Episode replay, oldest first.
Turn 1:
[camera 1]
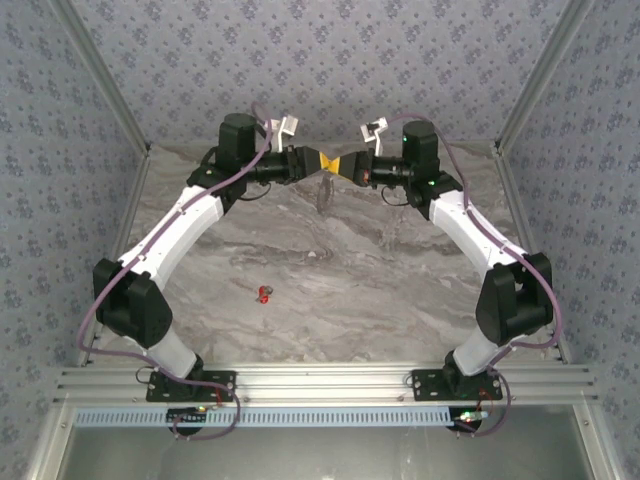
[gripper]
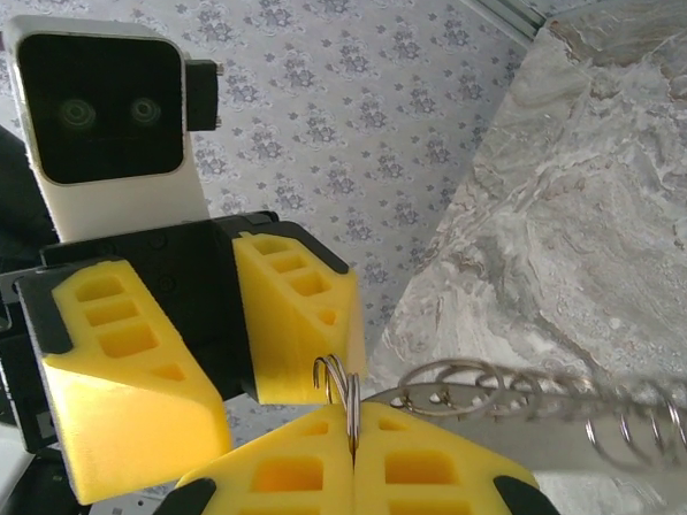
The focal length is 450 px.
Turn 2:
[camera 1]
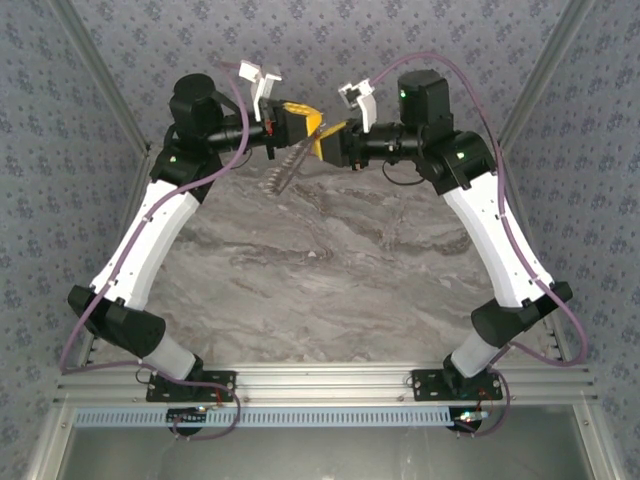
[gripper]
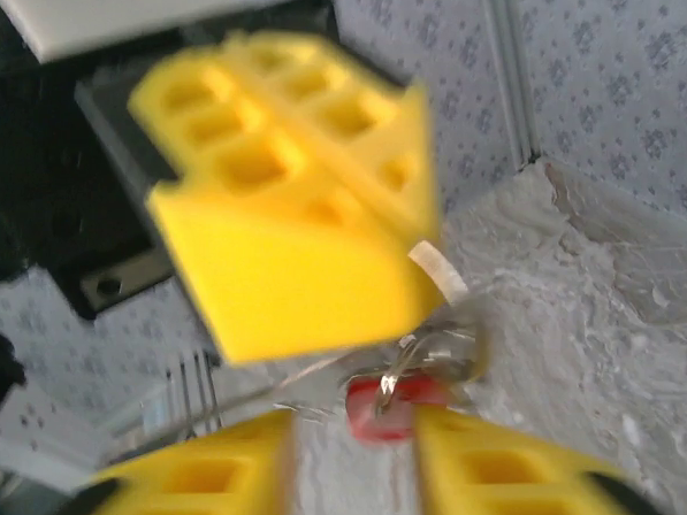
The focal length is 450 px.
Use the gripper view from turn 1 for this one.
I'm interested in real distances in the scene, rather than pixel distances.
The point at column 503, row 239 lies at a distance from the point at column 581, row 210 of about 11.2 cm.
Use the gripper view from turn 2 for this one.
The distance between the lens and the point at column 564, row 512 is 5.8 cm.
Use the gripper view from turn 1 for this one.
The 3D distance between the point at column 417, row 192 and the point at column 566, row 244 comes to 33.0 cm.
